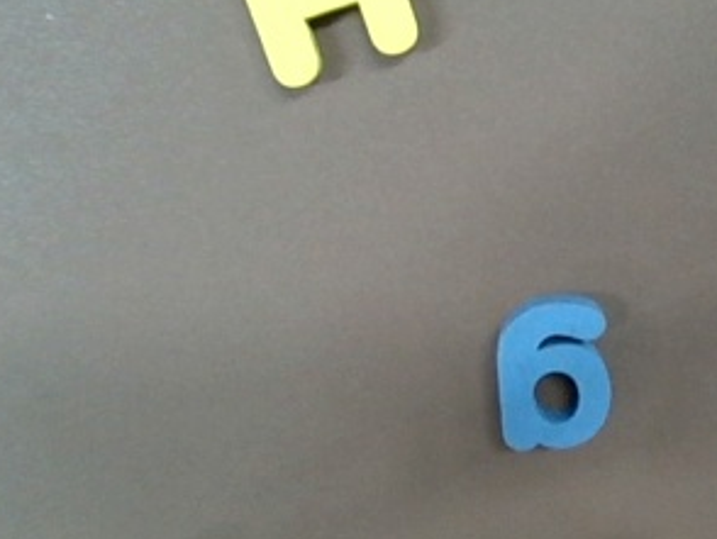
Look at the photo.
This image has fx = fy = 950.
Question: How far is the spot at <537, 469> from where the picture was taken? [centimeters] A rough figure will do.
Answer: 21 cm

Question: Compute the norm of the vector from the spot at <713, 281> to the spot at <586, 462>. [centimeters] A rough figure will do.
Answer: 5 cm

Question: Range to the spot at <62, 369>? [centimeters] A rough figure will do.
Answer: 22 cm

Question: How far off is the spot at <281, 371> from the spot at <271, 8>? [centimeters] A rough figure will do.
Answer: 8 cm

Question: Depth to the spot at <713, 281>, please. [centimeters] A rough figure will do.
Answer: 19 cm

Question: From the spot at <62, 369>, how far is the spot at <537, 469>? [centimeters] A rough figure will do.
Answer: 11 cm

